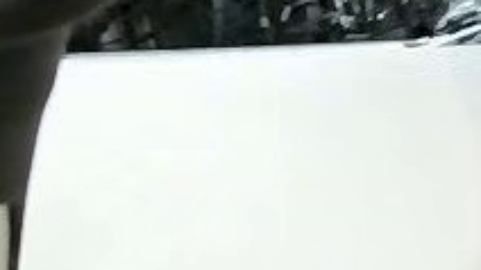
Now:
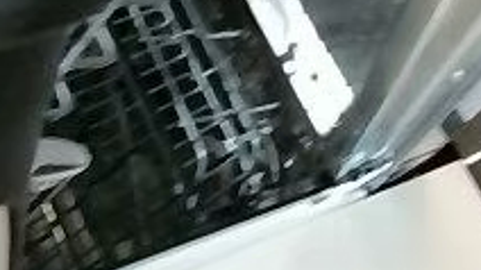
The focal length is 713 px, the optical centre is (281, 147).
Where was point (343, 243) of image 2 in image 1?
[431, 87]
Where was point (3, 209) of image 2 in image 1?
on the gripper
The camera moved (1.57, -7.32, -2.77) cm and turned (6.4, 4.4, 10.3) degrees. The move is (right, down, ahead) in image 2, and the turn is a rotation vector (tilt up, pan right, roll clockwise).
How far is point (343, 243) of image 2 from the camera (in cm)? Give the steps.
Match in image 1: (431, 87)
Lens distortion: small
Corrected for the turn = (431, 87) rotated by (-6.4, -4.4, -10.3) degrees = (368, 146)
Shift in y = 146 - 243 = -97 px
Pixels from centre = 146 - 147 = -1 px
Depth = (focal length * move down - pixels from centre * move ahead) / shift = (713 * (-7.32) - (-1) * (-2.77)) / (-97) = (-5219.16 - 2.77) / (-97) = -5221.93 / (-97) = 53.8 cm
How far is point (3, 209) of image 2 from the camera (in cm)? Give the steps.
Match in image 1: it moves with the camera, so can't triangulate
Depth ≈ 6.8 cm
